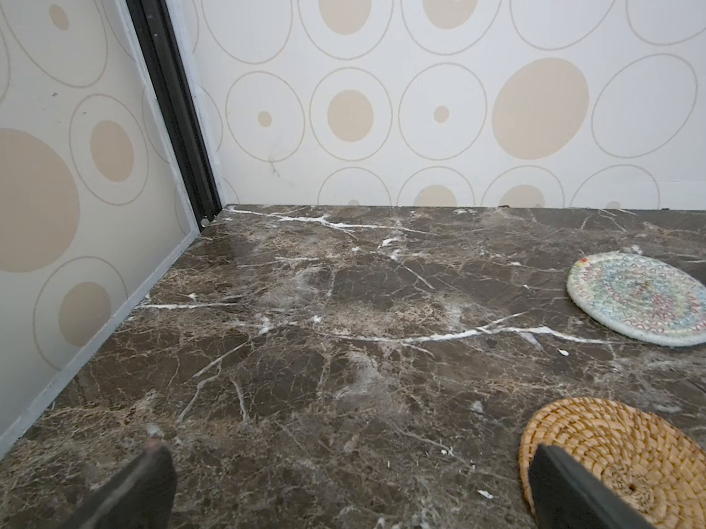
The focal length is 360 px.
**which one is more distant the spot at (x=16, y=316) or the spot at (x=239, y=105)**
The spot at (x=239, y=105) is further away.

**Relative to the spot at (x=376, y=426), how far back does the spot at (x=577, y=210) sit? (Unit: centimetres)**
Around 20.3 cm deeper.

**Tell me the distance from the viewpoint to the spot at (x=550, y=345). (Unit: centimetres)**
Roughly 26.8 cm.

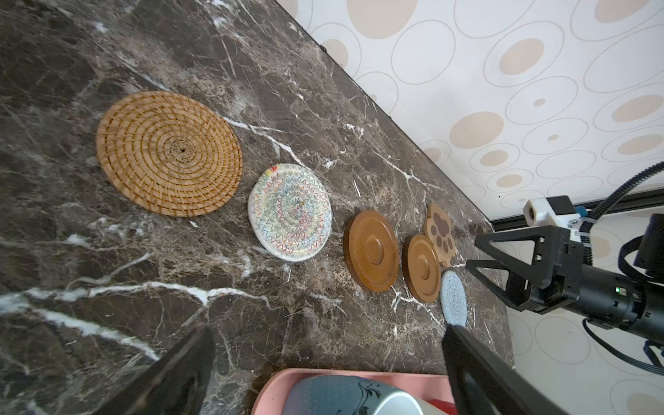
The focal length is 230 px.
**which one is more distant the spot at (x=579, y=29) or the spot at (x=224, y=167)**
The spot at (x=579, y=29) is further away.

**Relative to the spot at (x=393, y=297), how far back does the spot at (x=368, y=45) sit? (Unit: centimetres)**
Around 5.4 cm deeper.

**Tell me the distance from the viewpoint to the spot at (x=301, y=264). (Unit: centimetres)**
Roughly 26.1 cm.

